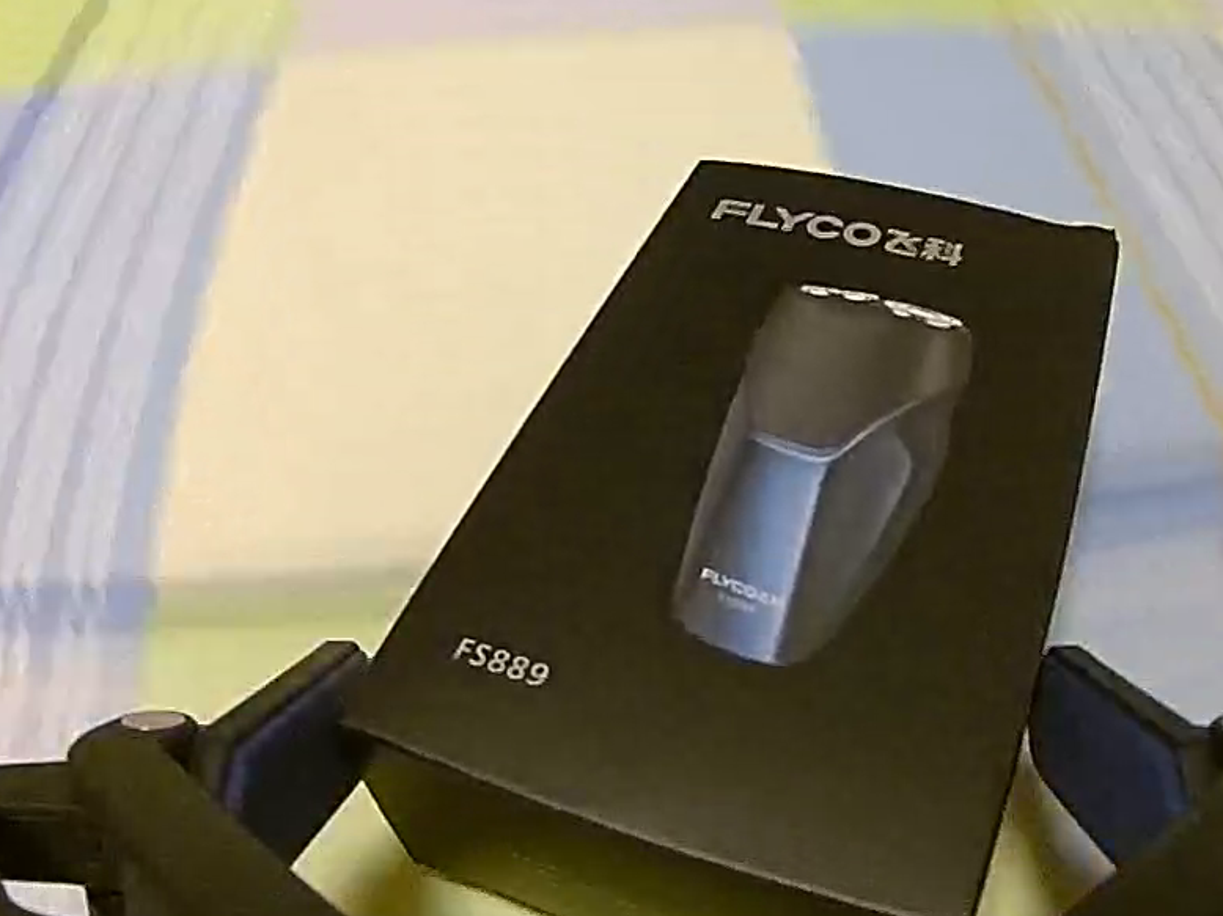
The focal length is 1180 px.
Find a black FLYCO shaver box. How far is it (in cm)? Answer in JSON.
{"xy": [706, 682], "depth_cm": 13.3}
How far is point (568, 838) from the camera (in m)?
0.127
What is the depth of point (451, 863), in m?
0.155
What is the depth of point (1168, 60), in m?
0.338
